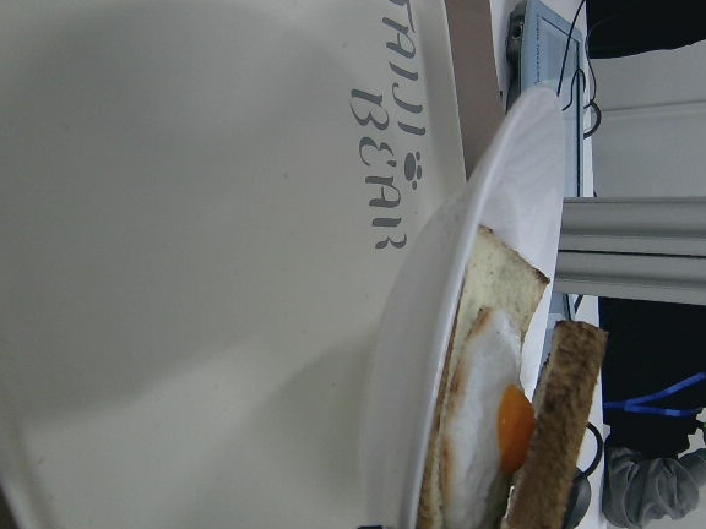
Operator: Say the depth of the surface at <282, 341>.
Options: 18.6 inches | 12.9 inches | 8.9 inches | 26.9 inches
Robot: 8.9 inches
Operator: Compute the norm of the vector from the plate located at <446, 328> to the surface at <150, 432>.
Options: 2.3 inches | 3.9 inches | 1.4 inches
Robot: 3.9 inches
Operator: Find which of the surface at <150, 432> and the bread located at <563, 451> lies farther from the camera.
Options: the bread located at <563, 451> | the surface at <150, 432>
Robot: the surface at <150, 432>
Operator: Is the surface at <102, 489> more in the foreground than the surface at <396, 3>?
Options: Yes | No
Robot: Yes
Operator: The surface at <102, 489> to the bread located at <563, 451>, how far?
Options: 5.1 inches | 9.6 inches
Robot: 5.1 inches
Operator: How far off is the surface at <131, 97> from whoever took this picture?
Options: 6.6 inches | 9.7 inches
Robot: 6.6 inches
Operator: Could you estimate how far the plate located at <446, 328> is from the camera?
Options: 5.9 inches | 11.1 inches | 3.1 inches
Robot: 5.9 inches
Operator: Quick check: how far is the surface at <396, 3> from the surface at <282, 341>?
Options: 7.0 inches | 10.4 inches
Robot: 7.0 inches
